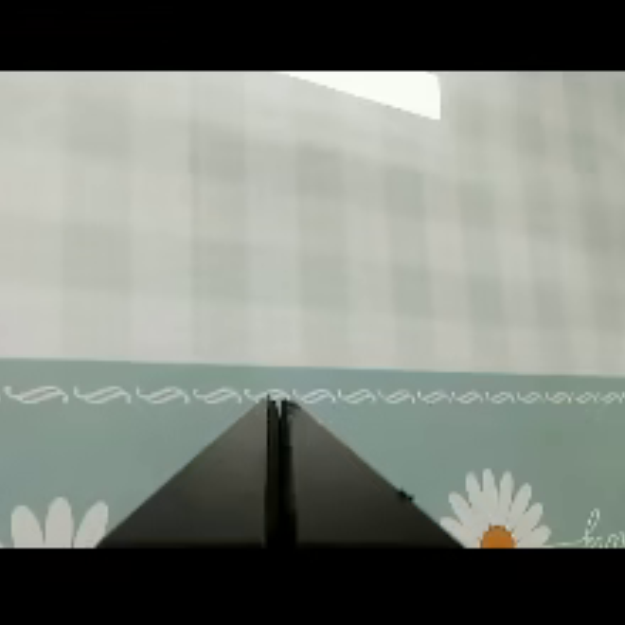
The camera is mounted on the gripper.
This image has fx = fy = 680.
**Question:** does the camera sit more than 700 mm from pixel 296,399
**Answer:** no

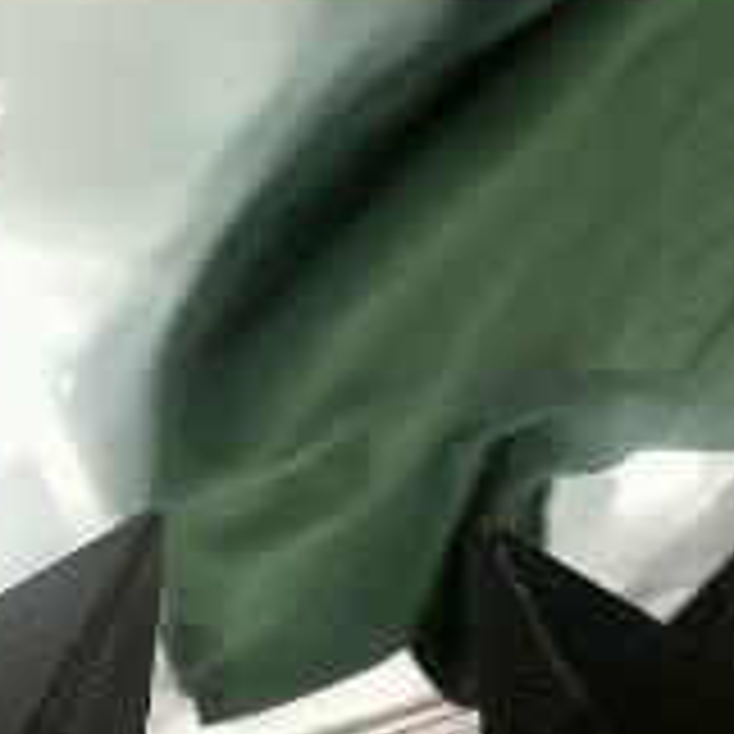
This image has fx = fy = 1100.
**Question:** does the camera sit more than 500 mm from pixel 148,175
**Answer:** no

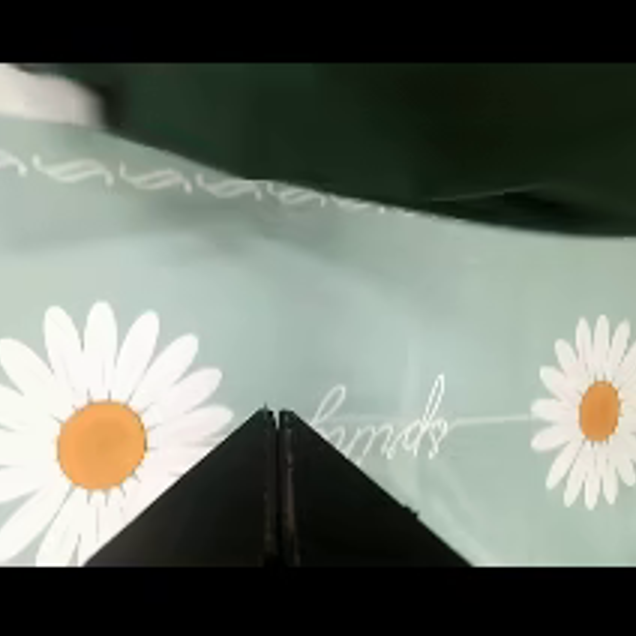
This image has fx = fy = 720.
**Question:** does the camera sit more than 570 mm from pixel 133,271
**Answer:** no

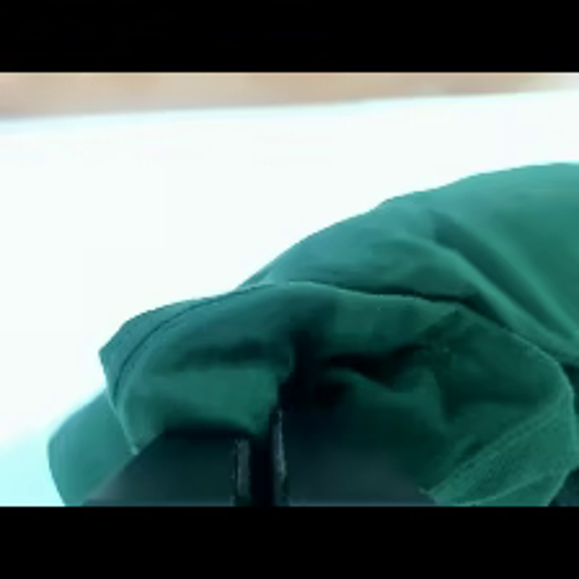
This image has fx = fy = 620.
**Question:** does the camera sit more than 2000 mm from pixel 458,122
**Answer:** no

